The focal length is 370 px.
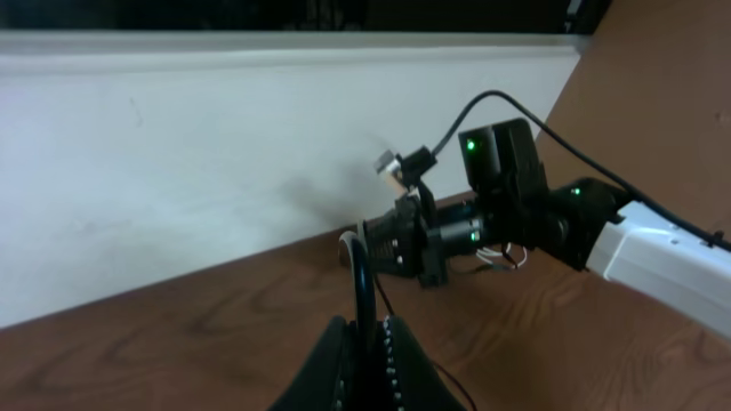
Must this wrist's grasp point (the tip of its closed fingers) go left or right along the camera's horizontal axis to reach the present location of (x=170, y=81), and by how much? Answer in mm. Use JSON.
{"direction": "left", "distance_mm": 226}

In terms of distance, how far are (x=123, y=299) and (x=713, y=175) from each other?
1.07 metres

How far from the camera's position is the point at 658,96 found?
745 millimetres

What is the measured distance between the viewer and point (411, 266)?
38.6 cm

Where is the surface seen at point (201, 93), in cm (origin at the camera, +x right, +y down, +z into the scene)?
(-20.3, -13.8, 45.0)

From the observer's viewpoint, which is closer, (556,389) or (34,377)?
(34,377)

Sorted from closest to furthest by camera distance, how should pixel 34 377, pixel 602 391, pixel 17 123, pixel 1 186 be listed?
pixel 17 123 → pixel 1 186 → pixel 34 377 → pixel 602 391

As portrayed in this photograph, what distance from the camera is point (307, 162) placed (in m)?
0.61

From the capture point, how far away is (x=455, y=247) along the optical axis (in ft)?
1.25

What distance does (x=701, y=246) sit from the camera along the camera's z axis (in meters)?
0.29

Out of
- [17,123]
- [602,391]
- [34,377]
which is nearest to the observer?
[17,123]

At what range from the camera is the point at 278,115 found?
529mm

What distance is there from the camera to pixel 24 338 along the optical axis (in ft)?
1.66

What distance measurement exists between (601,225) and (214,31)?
1.561 ft

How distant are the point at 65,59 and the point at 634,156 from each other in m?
0.99

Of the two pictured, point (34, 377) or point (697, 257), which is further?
point (34, 377)

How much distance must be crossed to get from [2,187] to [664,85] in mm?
1068

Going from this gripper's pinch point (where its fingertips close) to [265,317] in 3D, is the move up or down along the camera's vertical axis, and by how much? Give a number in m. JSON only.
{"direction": "down", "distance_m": 0.148}

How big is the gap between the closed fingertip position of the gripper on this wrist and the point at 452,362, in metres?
0.57

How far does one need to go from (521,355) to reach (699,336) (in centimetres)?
43.2

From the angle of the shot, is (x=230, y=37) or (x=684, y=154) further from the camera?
(x=684, y=154)

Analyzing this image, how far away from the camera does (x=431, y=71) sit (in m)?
0.64

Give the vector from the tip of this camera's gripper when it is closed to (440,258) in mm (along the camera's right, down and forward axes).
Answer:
(72, 18, 272)

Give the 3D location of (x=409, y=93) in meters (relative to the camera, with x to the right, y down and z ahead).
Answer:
(0.071, -0.194, 0.639)

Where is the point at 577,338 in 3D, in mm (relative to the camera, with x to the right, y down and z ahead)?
(391, 249, 690)

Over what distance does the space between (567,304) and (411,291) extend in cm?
33.0

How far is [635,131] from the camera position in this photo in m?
0.79
